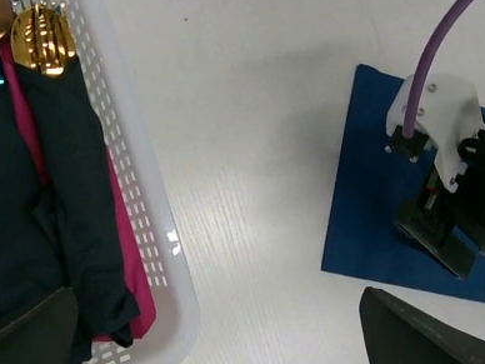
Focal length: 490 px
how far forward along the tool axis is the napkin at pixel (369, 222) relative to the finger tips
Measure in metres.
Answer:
0.23 m
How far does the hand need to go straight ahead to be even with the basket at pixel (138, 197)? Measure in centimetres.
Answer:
14 cm
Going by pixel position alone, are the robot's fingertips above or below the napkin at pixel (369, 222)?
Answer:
Below
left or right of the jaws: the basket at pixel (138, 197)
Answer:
Left
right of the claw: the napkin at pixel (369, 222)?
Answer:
Yes
